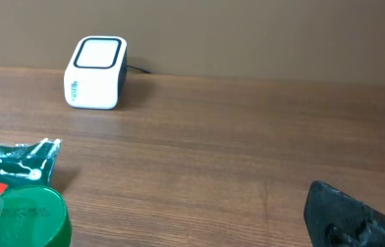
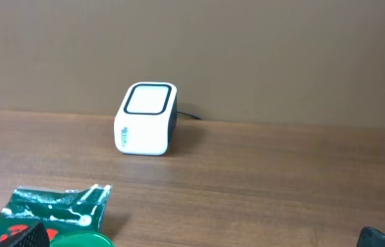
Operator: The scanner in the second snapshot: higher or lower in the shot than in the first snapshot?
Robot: Lower.
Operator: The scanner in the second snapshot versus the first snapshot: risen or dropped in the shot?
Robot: Dropped.
